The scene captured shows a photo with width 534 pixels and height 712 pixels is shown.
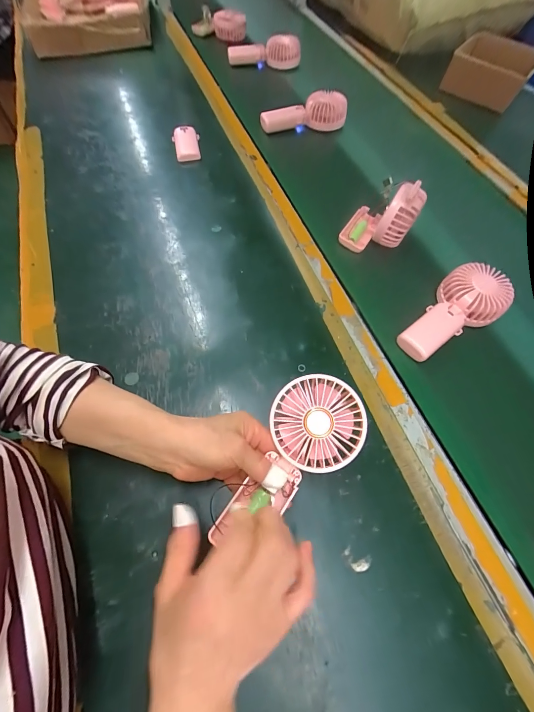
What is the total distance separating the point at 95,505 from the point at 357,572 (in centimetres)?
26.3

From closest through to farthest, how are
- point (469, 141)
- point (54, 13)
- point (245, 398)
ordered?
point (245, 398)
point (469, 141)
point (54, 13)

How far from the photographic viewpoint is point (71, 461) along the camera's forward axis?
0.319 metres

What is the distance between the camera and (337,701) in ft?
0.807

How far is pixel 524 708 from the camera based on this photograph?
0.245 metres

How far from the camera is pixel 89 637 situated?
25.4cm

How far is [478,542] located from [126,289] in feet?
1.686

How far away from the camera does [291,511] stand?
1.004 feet

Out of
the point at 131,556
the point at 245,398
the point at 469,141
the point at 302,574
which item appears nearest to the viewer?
the point at 302,574

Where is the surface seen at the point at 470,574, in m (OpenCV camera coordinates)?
(0.193, 0.207, 0.284)

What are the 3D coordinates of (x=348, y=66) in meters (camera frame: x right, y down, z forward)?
(0.200, -0.708, 0.732)

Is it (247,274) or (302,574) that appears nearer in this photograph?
(302,574)

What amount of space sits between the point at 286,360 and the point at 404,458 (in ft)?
0.573

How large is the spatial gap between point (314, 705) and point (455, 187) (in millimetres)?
953

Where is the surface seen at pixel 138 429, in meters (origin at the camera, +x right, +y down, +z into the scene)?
(-0.112, 0.064, 0.261)

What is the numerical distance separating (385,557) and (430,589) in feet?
0.144

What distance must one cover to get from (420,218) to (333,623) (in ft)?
3.016

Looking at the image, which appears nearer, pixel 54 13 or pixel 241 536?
pixel 241 536

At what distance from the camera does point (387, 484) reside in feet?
1.043

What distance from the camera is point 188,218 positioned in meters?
0.481

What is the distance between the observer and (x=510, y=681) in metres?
0.253

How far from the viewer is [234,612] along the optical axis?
0.572 ft

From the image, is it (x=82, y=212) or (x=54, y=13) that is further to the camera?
(x=54, y=13)
